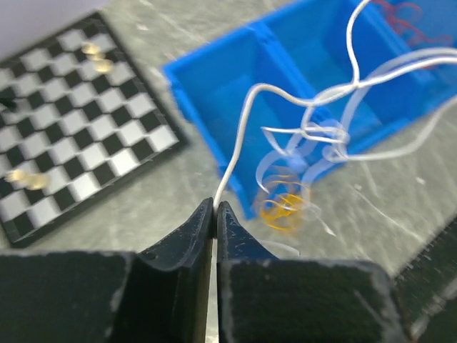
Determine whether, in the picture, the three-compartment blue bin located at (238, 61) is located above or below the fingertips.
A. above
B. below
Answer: A
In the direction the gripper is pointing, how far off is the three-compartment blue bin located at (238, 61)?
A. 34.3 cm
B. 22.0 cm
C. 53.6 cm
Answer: A
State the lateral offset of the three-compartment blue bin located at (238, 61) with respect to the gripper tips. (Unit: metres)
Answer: Right 0.019 m.
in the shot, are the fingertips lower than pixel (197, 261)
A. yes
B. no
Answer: B
